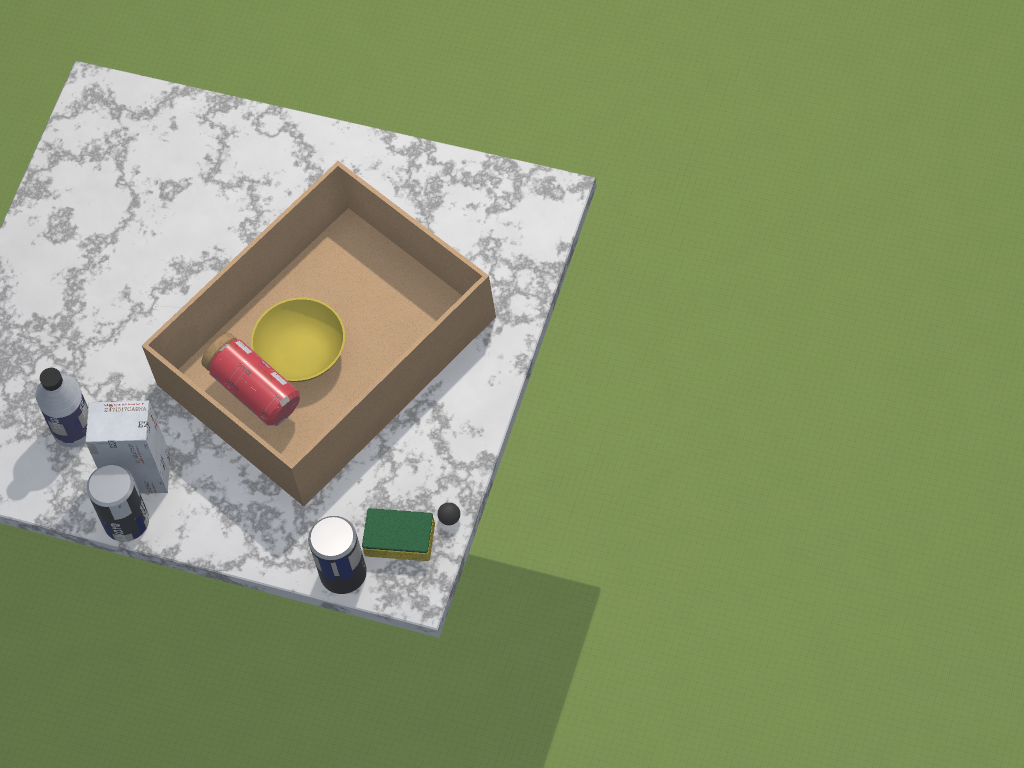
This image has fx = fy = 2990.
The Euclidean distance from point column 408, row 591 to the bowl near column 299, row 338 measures 0.44 metres.
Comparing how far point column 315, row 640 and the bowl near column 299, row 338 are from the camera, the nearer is the bowl near column 299, row 338.
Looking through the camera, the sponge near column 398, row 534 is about 4.15 metres away.
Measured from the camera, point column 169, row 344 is 4.27 metres away.
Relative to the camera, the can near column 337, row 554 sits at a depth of 4.04 metres.
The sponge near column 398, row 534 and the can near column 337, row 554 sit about 0.13 metres from each other.
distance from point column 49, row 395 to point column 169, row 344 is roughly 0.19 metres
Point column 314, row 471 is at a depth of 4.17 metres.
